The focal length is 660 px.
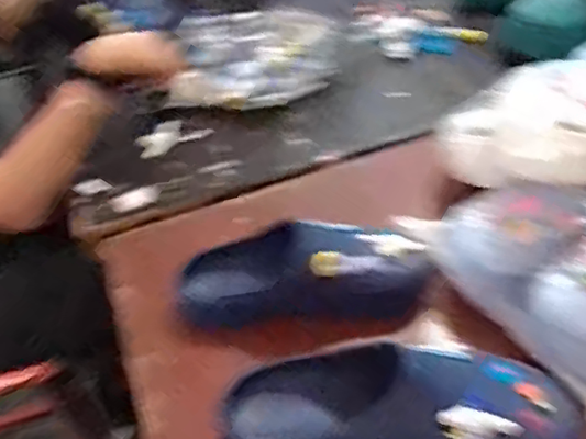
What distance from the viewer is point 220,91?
3.183 feet

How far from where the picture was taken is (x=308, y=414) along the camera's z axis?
23.82 inches

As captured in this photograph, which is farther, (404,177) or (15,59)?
(15,59)

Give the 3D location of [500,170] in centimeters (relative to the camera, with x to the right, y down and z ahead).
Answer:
(22.9, -5.3, 69.7)

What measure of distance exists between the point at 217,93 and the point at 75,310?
579mm

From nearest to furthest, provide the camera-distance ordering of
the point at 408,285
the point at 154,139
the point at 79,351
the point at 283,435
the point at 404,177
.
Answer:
the point at 283,435
the point at 408,285
the point at 404,177
the point at 154,139
the point at 79,351

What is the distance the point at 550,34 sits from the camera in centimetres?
106.8

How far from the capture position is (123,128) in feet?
3.408

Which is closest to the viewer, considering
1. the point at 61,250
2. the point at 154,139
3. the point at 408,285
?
the point at 408,285

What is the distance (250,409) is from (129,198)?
36.3 centimetres

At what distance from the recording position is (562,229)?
0.630m

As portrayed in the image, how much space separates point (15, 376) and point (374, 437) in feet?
2.855

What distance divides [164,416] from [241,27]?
2.111 feet

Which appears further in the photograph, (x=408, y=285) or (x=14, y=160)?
(x=14, y=160)

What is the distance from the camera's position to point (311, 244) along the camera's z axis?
68.2cm

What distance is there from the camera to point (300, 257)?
2.241 ft

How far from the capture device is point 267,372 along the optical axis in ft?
2.020

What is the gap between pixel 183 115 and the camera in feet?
3.177

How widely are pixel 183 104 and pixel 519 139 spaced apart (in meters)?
0.514

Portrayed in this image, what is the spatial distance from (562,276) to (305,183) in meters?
0.367

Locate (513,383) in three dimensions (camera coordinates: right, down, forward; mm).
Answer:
(193, 143, 565)

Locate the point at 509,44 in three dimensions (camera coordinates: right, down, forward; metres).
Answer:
(0.380, -0.307, 1.094)

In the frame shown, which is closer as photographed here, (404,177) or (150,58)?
(404,177)
